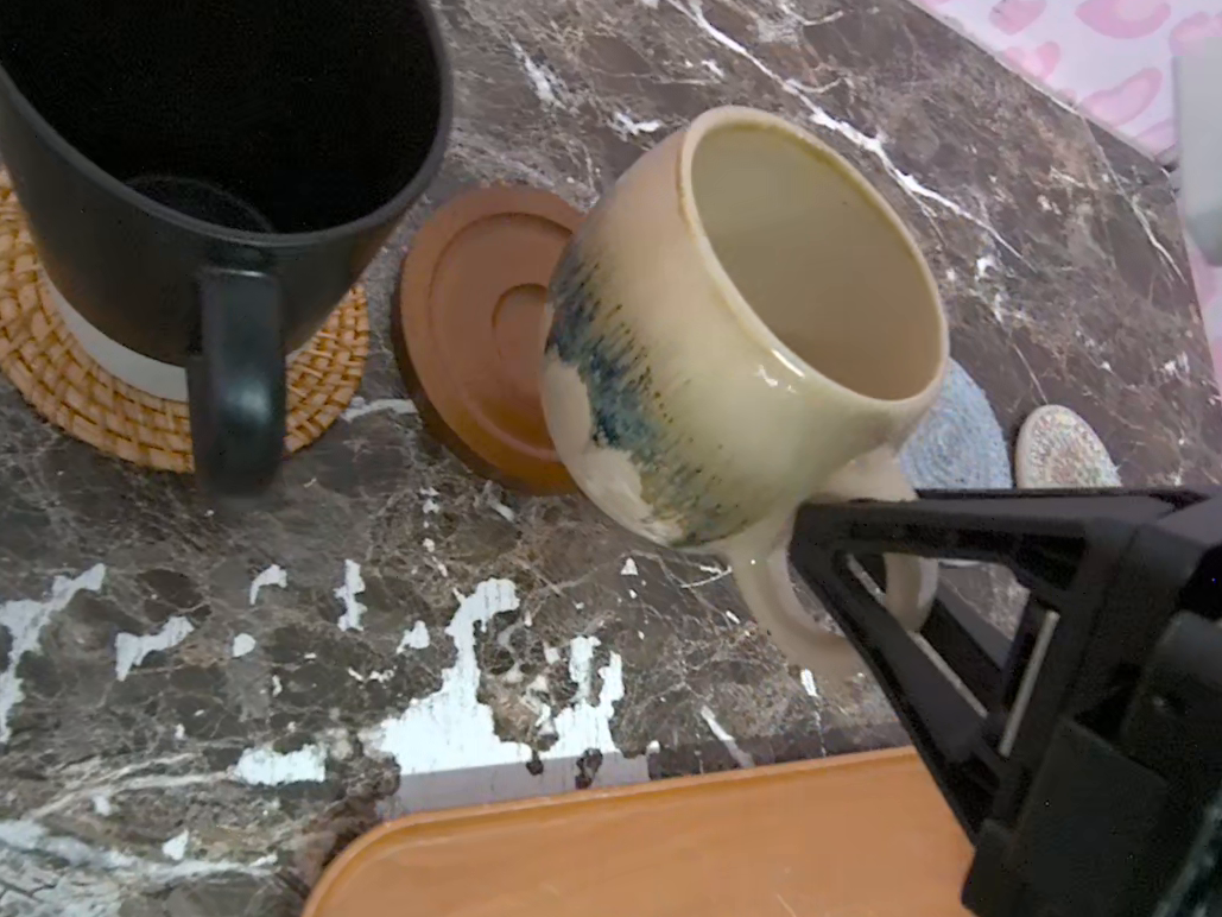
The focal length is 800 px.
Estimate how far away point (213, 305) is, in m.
0.150
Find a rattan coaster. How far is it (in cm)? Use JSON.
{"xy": [120, 418], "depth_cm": 22.0}
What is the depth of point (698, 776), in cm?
28.0
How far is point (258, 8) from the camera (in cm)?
18.7
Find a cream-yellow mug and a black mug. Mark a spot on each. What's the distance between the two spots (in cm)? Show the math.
Cream-yellow mug: pixel (746, 345), depth ≈ 17.3 cm
Black mug: pixel (191, 8), depth ≈ 18.6 cm
Offset in the image plane ≈ 14.7 cm
Depth offset = 18.6 - 17.3 = 1.3 cm
Distance = √(offset in the image plane² + depth offset²) = √(14.7² + 1.3²) = 14.8 cm
